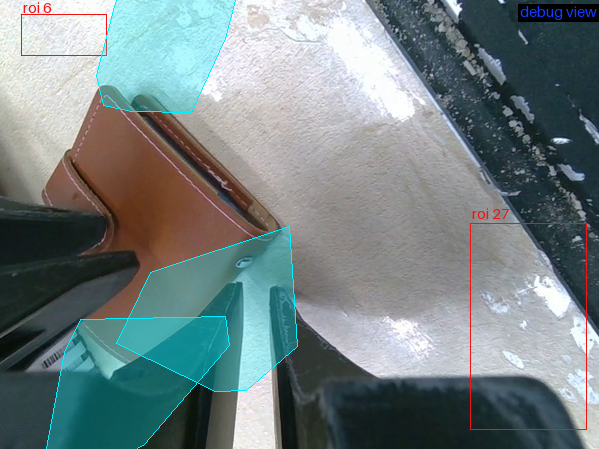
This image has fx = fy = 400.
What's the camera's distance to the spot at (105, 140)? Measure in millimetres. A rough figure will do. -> 141 millimeters.
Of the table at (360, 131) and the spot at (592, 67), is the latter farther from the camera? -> No.
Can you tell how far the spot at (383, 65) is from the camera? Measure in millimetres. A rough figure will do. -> 116 millimeters.
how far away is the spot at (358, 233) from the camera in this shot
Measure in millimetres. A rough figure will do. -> 135 millimeters.
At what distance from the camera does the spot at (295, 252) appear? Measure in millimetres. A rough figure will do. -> 146 millimeters.
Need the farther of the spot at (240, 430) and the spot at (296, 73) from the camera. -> The spot at (240, 430).
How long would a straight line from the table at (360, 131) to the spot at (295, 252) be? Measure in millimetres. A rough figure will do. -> 49 millimeters.
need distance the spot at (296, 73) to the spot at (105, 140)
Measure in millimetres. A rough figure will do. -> 73 millimeters.
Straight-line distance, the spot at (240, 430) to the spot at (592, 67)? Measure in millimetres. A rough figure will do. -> 191 millimeters.
